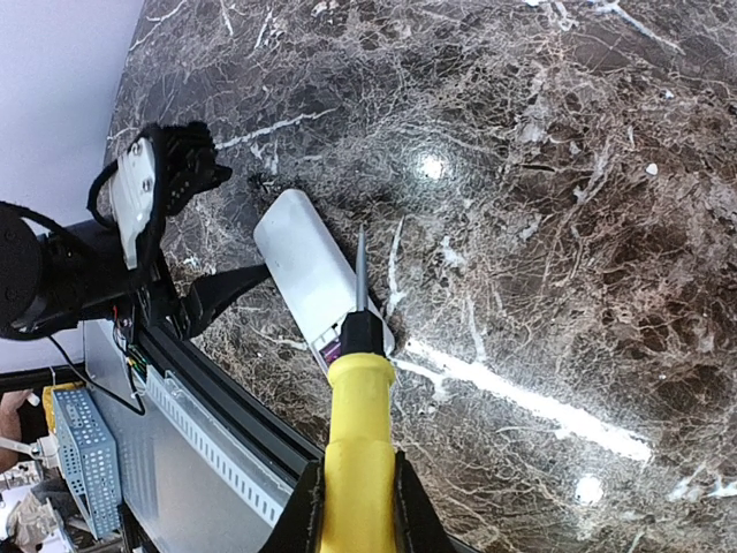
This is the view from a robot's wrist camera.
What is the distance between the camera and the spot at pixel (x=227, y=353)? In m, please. 0.345
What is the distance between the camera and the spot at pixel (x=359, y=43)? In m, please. 0.243
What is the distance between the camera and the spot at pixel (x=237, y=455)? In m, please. 0.344
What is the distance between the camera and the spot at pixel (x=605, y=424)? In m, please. 0.163
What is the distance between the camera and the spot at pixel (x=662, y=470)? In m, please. 0.142
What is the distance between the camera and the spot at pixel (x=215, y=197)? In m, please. 0.348
